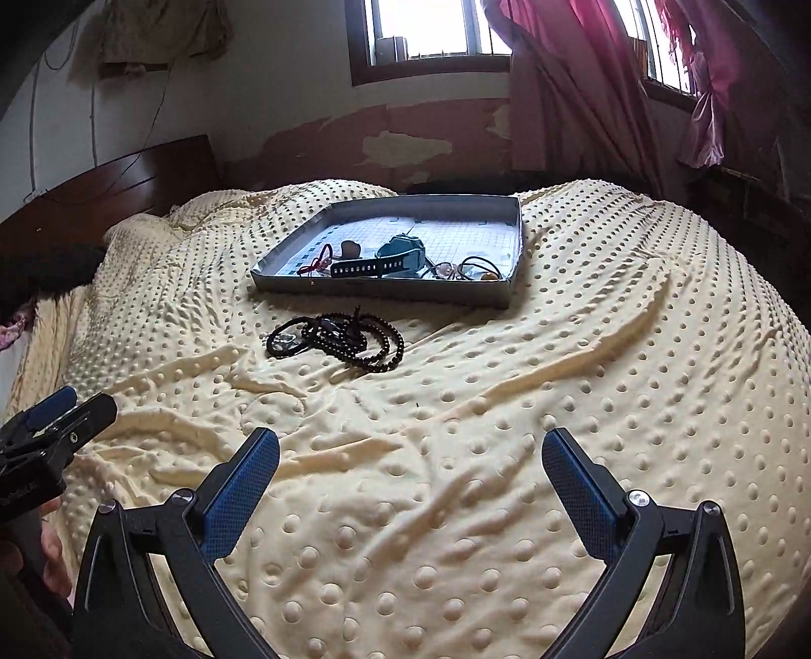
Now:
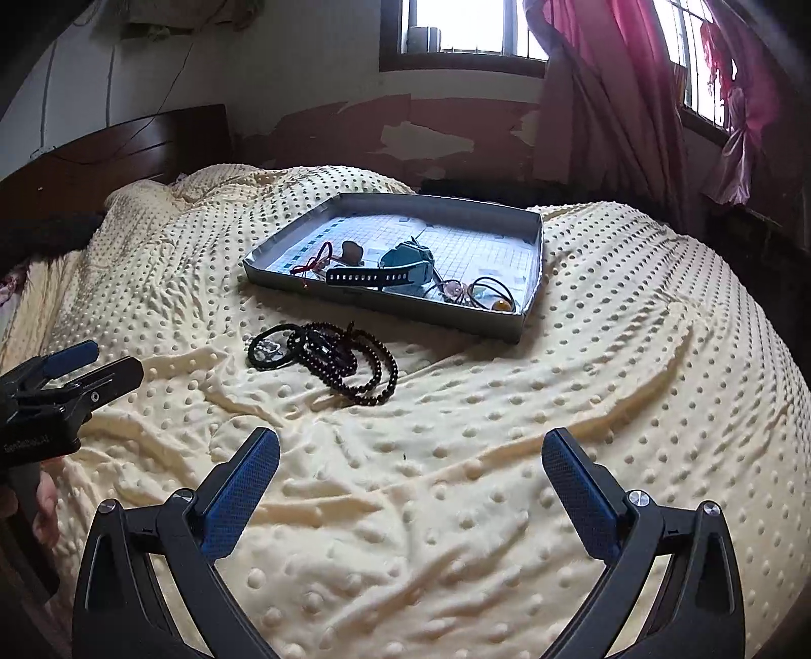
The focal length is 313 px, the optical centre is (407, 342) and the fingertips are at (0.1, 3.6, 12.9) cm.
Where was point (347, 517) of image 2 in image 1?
[372, 458]
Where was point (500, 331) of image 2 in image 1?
[490, 300]
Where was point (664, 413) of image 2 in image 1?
[650, 348]
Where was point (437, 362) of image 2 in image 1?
[437, 331]
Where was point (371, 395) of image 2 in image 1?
[382, 363]
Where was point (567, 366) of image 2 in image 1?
[554, 318]
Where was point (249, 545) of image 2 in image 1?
[283, 494]
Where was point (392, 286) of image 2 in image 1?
[389, 273]
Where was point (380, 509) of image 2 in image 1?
[400, 447]
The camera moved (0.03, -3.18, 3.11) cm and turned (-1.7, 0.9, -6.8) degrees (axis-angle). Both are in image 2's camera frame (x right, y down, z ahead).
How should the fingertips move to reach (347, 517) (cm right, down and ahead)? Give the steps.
Same point in image 1: (372, 458)
Lens distortion: too large to triangulate
Depth ≈ 14.2 cm
Right of the camera ≈ -3.1 cm
Down from the camera ≈ 9.1 cm
Offset = (right, down, depth) - fingertips = (-3.1, 9.1, 14.2) - (0.1, 3.6, 12.9) = (-3.2, 5.5, 1.3) cm
Between the fingers? no
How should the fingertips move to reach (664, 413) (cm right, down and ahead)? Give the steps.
Same point in image 1: (650, 348)
Lens distortion: too large to triangulate
Depth ≈ 17.4 cm
Right of the camera ≈ 19.7 cm
Down from the camera ≈ 5.5 cm
Offset = (right, down, depth) - fingertips = (19.7, 5.5, 17.4) - (0.1, 3.6, 12.9) = (19.6, 1.9, 4.5) cm
Between the fingers? no
